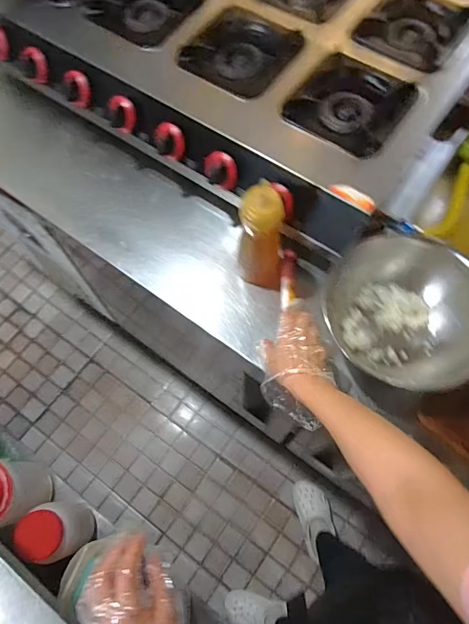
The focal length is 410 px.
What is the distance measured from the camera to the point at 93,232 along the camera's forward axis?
2.598 feet

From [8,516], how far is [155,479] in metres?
0.476

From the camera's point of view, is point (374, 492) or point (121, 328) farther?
point (121, 328)

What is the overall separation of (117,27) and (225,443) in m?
1.143

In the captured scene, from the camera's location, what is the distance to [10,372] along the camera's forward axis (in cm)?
149.3

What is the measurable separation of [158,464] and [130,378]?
327 mm

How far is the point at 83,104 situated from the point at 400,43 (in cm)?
58.7

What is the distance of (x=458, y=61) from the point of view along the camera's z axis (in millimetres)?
752

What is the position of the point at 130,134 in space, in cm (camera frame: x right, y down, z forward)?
(-19.0, -32.0, 77.5)

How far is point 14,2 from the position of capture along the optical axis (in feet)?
2.765

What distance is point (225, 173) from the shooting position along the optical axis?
0.687m

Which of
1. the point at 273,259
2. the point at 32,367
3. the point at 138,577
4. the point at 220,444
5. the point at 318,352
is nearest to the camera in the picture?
the point at 138,577

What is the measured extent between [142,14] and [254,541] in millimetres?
1363

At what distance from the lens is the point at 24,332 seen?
156.0 cm

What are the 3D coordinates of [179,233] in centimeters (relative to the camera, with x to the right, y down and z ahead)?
(-10.6, -14.7, 79.4)

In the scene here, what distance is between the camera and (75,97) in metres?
0.784

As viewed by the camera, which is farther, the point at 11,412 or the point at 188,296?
the point at 11,412

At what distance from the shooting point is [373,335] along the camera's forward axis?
68.4 cm

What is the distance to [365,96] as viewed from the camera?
72.8 cm

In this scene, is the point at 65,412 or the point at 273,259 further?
the point at 65,412

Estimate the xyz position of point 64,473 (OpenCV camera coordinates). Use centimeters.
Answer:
(-56.9, 54.3, 131.1)

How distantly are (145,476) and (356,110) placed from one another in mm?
1190

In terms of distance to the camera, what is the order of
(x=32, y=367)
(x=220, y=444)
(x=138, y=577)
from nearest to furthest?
(x=138, y=577)
(x=220, y=444)
(x=32, y=367)
